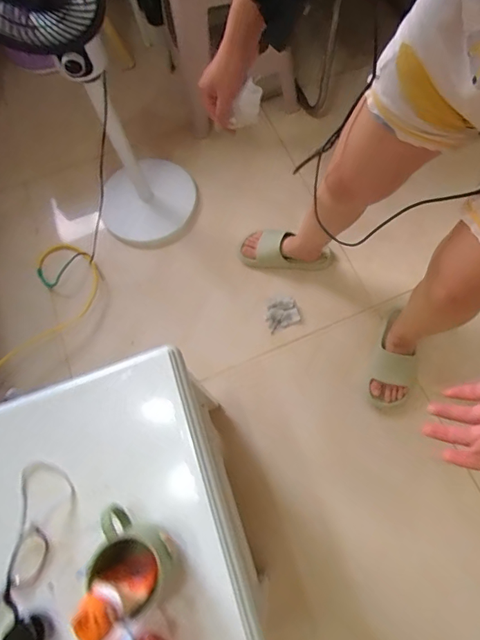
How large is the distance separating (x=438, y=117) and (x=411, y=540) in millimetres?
902

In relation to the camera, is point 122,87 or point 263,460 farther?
point 122,87

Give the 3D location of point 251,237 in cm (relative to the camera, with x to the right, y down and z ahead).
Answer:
(3.2, -23.0, 113.6)

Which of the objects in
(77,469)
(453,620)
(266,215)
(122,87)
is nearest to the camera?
(77,469)

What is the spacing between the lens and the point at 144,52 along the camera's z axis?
56.51 inches

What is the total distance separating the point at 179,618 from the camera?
0.49 meters

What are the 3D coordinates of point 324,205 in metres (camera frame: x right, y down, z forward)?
(0.165, -0.225, 0.796)

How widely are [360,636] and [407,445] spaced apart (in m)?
0.39

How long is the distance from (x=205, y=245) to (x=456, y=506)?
0.90 metres

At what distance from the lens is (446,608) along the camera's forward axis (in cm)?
92.7

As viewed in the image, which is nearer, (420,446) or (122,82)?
(420,446)

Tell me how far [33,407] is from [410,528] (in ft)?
2.80

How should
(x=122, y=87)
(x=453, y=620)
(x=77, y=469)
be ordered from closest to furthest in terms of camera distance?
(x=77, y=469) < (x=453, y=620) < (x=122, y=87)

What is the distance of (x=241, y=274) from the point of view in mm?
1148

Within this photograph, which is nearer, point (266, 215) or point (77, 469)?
point (77, 469)

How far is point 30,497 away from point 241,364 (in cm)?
58.7

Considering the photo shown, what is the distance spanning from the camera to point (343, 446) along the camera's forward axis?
1.04 meters

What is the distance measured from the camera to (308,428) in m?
1.04

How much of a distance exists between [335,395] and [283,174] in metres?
0.64

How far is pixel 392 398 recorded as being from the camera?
0.98 metres

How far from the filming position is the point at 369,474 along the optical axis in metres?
1.03

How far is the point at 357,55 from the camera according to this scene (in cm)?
128.8

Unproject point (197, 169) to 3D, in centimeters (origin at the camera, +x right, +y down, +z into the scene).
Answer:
(-12.8, -45.6, 123.1)
